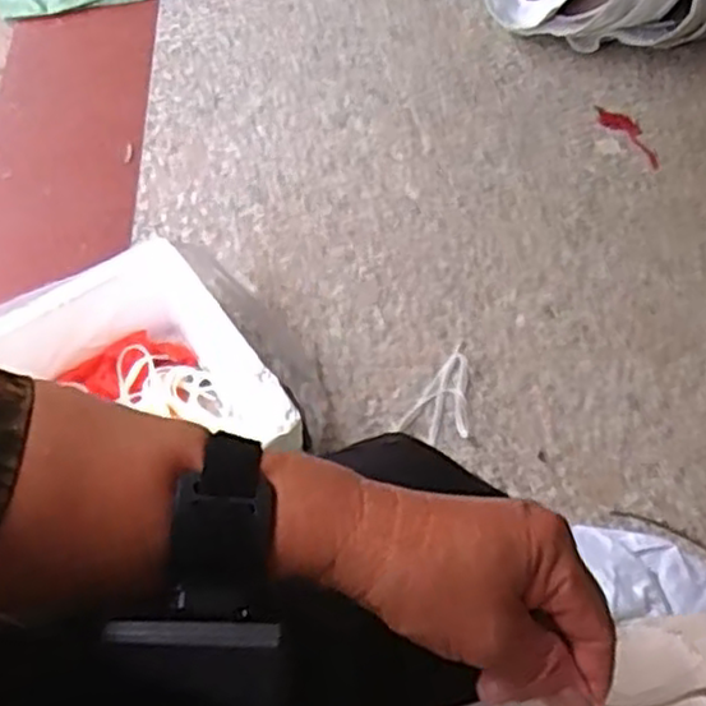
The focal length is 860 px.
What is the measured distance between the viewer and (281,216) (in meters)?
1.079

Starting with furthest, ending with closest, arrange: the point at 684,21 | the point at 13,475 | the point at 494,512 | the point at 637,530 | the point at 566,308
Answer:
1. the point at 684,21
2. the point at 566,308
3. the point at 637,530
4. the point at 494,512
5. the point at 13,475

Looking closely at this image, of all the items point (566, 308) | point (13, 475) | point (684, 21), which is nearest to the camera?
point (13, 475)

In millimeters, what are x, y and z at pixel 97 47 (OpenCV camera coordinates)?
(-377, -449, 1207)

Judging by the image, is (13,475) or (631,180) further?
(631,180)

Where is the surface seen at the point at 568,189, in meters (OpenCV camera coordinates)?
(0.277, -0.211, 1.098)

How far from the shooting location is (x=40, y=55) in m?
1.211

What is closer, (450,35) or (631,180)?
(631,180)

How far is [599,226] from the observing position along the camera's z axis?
3.514 feet

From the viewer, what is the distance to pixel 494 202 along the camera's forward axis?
1088mm

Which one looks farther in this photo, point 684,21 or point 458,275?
point 684,21

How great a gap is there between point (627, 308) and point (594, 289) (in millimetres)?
43

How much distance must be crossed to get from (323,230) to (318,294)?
9.5 cm

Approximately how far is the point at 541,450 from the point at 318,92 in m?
0.583

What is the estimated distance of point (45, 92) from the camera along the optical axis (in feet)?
3.792

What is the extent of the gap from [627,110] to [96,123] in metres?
0.733

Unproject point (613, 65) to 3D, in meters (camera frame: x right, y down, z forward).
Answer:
(0.373, -0.411, 1.201)

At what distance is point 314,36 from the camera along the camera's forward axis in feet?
4.036

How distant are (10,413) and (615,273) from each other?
85.6cm

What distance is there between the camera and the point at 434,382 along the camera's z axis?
970 mm

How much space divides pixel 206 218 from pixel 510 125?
1.414 ft

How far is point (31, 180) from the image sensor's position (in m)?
1.081

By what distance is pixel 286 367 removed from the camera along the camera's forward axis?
3.177ft
